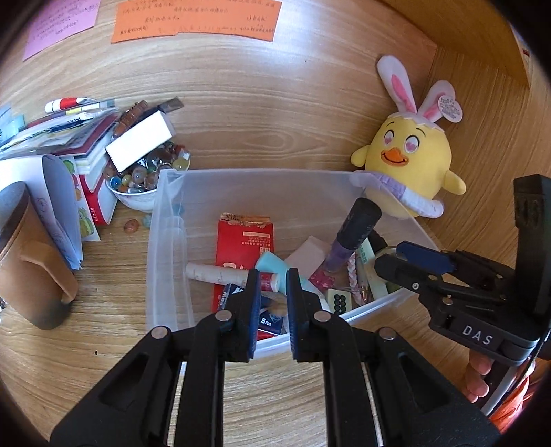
Question: Please determine whether the spot at (109,145) is closer to the camera than the spot at (309,85).
Answer: yes

Question: How much distance separates the camera from the spot at (283,173) in mm?
Answer: 216 millimeters

Question: What's the camera's distance to the spot at (262,373) in mm?
Answer: 138 millimeters

Question: the spot at (246,308) vs the spot at (396,228), which is further away
Answer: the spot at (396,228)

Question: How far is the spot at (309,85) to the spot at (262,373) in mm?
Answer: 350 millimeters

